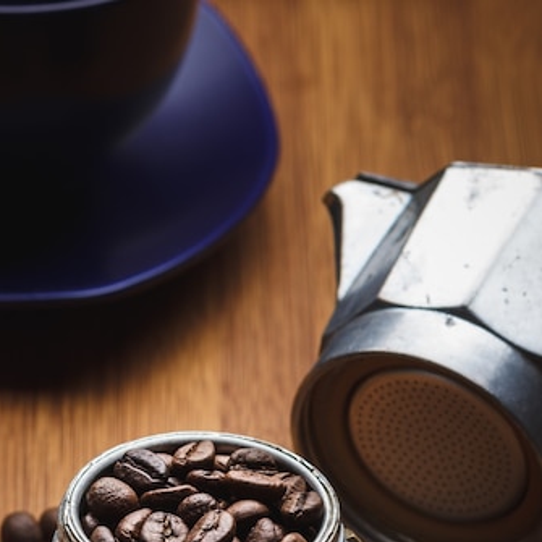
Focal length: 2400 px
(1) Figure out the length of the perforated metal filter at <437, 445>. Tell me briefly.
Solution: Roughly 42 millimeters at its longest.
